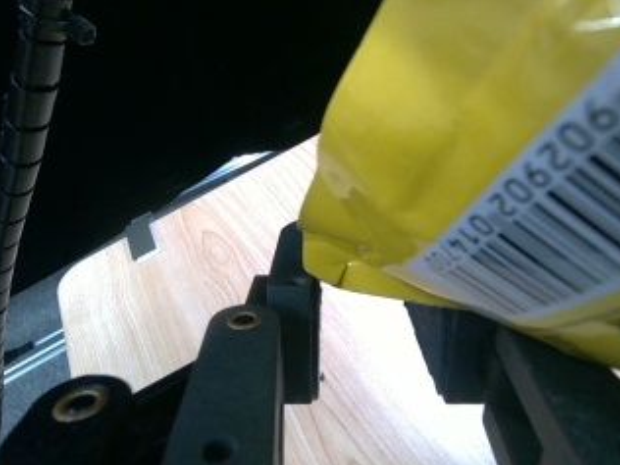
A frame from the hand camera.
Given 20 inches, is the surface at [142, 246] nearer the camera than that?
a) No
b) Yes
b)
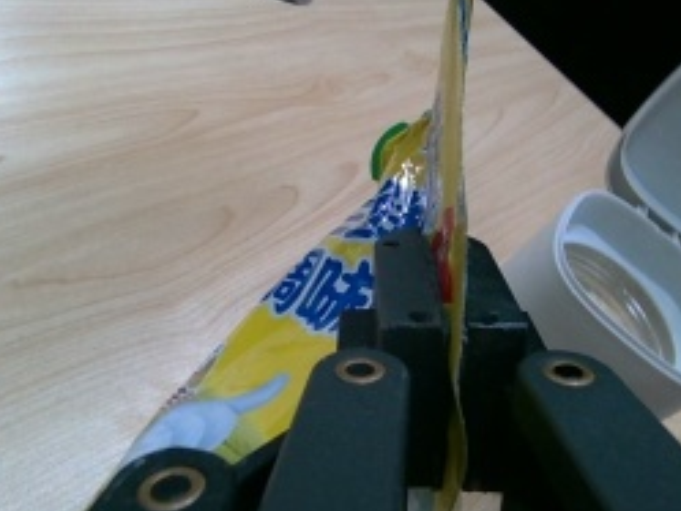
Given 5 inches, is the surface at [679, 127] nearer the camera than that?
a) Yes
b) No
b)
